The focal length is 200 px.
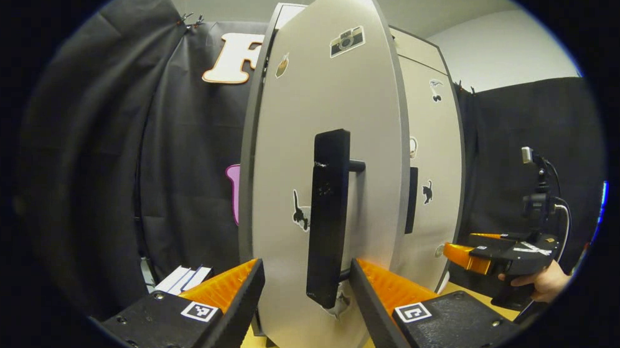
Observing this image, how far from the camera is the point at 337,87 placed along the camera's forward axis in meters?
0.175

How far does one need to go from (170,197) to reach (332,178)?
0.662m

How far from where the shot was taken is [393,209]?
0.407 ft

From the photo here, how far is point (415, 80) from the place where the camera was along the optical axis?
1.279 feet

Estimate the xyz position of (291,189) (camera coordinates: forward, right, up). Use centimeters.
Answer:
(22.4, -2.1, -2.0)

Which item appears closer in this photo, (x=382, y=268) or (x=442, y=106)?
(x=382, y=268)

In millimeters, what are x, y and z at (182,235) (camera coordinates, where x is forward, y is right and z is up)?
(581, -463, -255)

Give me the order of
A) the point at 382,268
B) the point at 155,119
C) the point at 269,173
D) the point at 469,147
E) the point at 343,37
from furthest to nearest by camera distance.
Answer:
the point at 469,147 > the point at 155,119 > the point at 269,173 > the point at 343,37 > the point at 382,268

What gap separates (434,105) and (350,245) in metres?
0.453

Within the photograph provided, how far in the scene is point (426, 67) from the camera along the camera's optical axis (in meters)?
0.404

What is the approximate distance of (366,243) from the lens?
13.8 centimetres

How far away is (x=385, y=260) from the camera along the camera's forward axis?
123mm

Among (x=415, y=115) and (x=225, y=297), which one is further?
(x=415, y=115)

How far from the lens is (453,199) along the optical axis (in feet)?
1.319

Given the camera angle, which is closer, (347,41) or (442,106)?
(347,41)

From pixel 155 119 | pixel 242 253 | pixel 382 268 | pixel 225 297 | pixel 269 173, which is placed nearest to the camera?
pixel 225 297

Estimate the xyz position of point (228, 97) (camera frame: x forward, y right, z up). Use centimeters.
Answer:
(62.0, -29.2, 31.2)

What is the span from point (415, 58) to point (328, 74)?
41.8 cm

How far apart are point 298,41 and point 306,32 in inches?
0.86

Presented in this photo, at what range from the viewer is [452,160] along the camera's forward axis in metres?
0.404

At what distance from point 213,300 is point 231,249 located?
0.652m

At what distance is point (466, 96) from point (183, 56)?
170.3 cm

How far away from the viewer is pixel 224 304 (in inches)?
2.99
